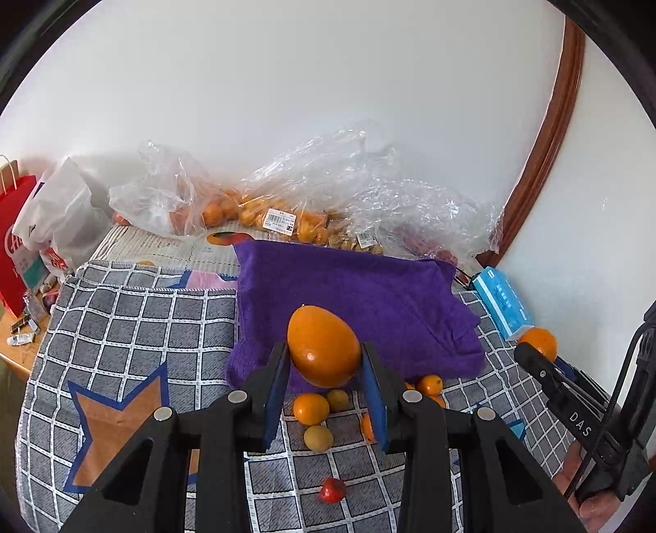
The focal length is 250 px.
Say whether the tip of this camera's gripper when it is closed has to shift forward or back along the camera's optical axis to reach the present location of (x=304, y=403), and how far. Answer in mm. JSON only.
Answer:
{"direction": "forward", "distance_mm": 83}

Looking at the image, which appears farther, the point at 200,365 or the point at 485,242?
the point at 485,242

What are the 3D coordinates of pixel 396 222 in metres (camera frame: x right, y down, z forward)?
(0.130, -0.111, 0.427)

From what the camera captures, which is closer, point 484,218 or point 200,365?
point 200,365

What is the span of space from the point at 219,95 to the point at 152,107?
14.1 centimetres

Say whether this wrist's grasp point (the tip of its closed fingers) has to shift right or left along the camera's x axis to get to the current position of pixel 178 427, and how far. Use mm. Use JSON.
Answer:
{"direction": "left", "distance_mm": 46}

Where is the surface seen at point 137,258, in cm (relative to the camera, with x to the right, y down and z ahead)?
(-27.2, -3.9, 29.5)

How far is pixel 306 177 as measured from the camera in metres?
0.411

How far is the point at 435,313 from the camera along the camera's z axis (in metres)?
0.395

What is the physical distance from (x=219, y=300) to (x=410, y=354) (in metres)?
0.258

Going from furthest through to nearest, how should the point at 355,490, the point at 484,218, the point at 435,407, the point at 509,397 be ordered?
the point at 484,218 > the point at 509,397 > the point at 355,490 > the point at 435,407

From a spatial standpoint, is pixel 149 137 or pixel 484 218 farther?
pixel 484 218

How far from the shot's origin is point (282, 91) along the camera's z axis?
0.350 meters

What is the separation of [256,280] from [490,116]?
62.9cm

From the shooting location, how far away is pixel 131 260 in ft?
0.949

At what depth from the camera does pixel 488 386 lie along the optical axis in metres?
0.303

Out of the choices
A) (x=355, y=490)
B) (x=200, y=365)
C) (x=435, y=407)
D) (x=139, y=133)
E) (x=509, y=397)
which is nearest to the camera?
(x=435, y=407)

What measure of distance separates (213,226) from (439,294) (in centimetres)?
41.4

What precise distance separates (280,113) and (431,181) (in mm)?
365

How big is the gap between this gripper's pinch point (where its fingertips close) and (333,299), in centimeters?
22.3

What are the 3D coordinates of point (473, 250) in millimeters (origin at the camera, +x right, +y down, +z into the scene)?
(382, -88, 559)

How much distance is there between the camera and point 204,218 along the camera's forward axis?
38.4cm

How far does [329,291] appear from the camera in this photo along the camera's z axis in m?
0.364

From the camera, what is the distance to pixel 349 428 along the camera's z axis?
22.8 centimetres

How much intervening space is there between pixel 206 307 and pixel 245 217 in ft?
0.663

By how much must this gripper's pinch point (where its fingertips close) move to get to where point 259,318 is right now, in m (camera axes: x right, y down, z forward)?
(-0.068, 0.000, 0.132)

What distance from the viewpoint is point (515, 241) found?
592mm
